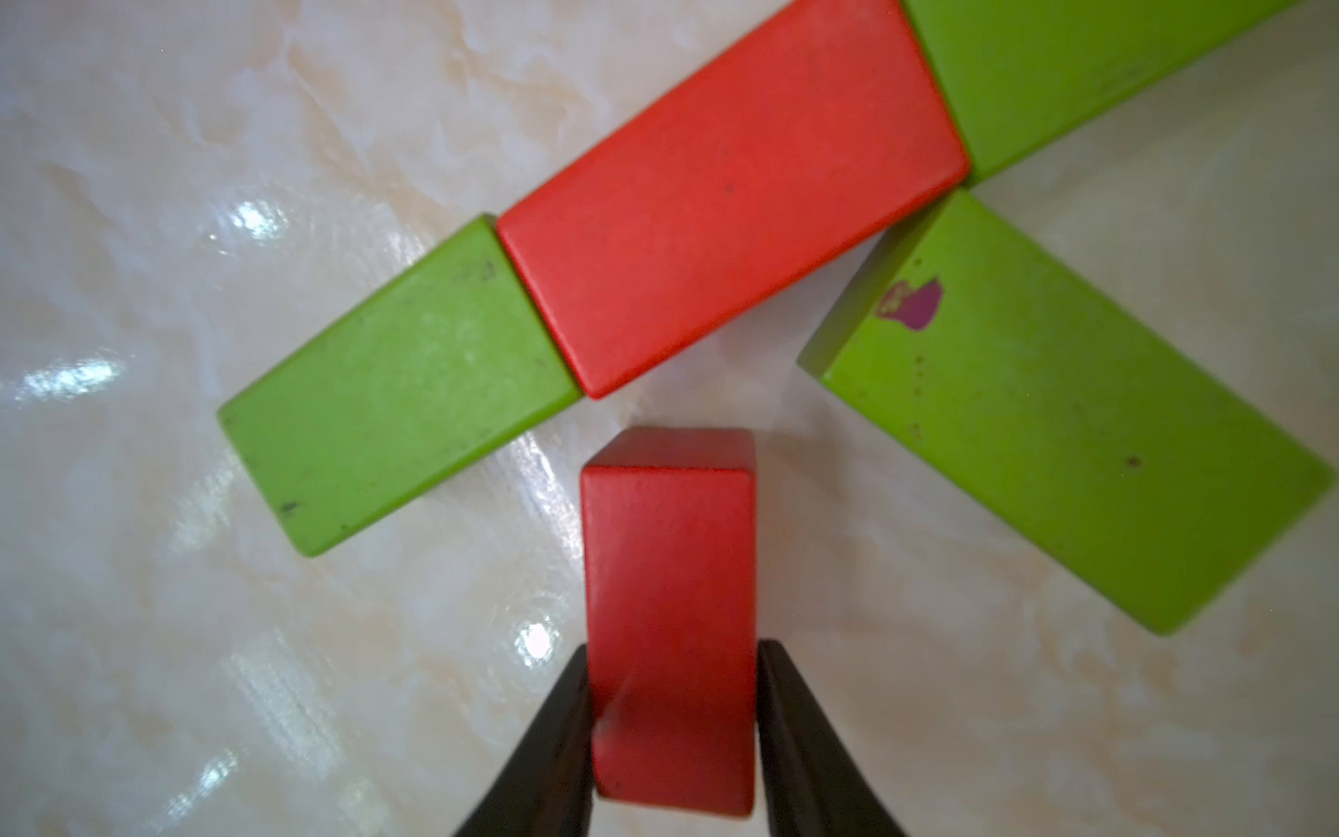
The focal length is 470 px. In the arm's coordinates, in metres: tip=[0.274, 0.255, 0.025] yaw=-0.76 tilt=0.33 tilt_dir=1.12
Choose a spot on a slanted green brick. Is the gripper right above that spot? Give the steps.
Slanted green brick: at (1065, 413)
Spot straight below the gripper: (675, 671)
Offset right in the image ≈ 0.055 m
Offset up in the image ≈ 0.054 m
Image right, in the arm's axes = (cos(yaw), sin(yaw)) = (cos(-0.76), sin(-0.76)) = (0.725, -0.689)
Image up, in the arm's axes = (-sin(yaw), cos(yaw)) = (0.689, 0.725)
Move = offset right · image right + offset up · image up = 0.055 · (0.725, -0.689) + 0.054 · (0.689, 0.725) = (0.077, 0.001) m
Goal = tip + move = (0.274, 0.255) + (0.077, 0.001) = (0.351, 0.256) m
Length of the move = √(0.077² + 0.001²) = 0.077 m
Lined up (within 0.02 m)? 0.077 ≥ 0.02, so no
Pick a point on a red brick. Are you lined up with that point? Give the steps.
Red brick: at (671, 580)
Spot straight below the gripper: (675, 671)
Offset right in the image ≈ 0.001 m
Offset up in the image ≈ 0.027 m
Image right, in the arm's axes = (cos(yaw), sin(yaw)) = (cos(-0.76), sin(-0.76)) = (0.725, -0.689)
Image up, in the arm's axes = (-sin(yaw), cos(yaw)) = (0.689, 0.725)
Move = offset right · image right + offset up · image up = 0.001 · (0.725, -0.689) + 0.027 · (0.689, 0.725) = (0.019, 0.019) m
Goal = tip + move = (0.274, 0.255) + (0.019, 0.019) = (0.293, 0.274) m
Length of the move = √(0.019² + 0.019²) = 0.027 m
Lined up (within 0.02 m)? 0.027 ≥ 0.02, so no
